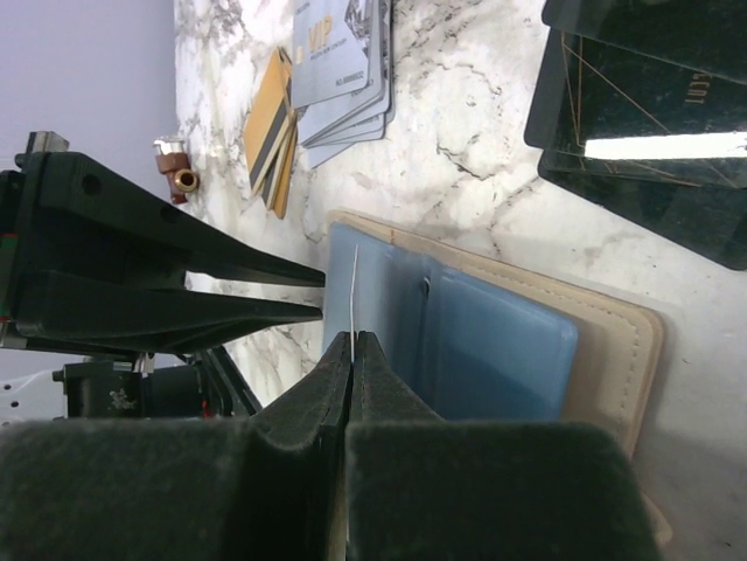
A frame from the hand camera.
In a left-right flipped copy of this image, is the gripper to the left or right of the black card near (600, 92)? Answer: right
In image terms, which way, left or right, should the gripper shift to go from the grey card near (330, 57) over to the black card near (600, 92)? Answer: right
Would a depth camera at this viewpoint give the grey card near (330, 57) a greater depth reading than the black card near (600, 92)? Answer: yes
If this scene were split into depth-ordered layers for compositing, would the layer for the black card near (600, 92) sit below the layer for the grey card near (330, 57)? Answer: no
